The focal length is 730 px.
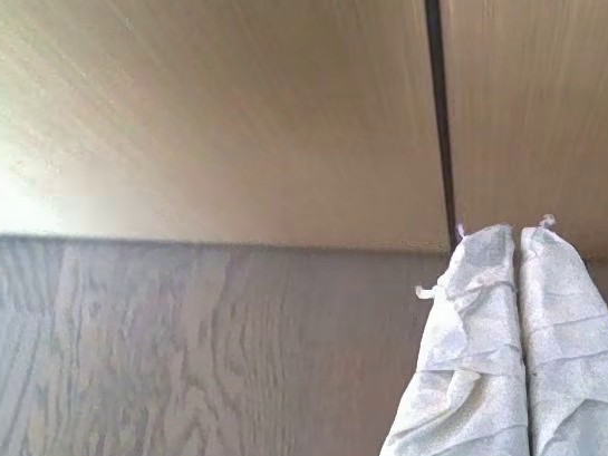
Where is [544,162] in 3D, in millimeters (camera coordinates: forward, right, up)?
(464, 158, 44)

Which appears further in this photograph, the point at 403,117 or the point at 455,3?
the point at 403,117

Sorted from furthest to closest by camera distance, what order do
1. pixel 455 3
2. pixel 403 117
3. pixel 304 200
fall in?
pixel 304 200
pixel 403 117
pixel 455 3

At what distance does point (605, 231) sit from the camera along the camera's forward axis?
1.935 feet

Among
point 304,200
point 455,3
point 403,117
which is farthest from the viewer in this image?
point 304,200

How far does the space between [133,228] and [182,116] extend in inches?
11.04

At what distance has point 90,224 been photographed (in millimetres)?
731

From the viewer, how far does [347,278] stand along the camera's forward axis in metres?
0.734

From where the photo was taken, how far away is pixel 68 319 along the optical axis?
2.575ft

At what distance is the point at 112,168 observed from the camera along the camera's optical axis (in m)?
0.571

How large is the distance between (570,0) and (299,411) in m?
0.499

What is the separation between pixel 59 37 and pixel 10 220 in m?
0.393

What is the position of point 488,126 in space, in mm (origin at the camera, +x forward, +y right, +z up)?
(424, 109, 60)

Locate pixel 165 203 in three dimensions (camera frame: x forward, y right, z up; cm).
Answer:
(64.2, -11.2, 1.9)

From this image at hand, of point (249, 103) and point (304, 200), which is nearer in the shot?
point (249, 103)

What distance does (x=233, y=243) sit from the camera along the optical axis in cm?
74.1

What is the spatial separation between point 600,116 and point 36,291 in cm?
61.3

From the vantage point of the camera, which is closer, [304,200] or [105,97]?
[105,97]

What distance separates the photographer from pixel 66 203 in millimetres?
675

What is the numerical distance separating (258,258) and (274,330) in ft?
0.253

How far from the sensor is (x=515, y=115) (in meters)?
0.407

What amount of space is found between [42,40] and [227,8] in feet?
0.357

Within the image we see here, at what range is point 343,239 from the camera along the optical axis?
27.29 inches
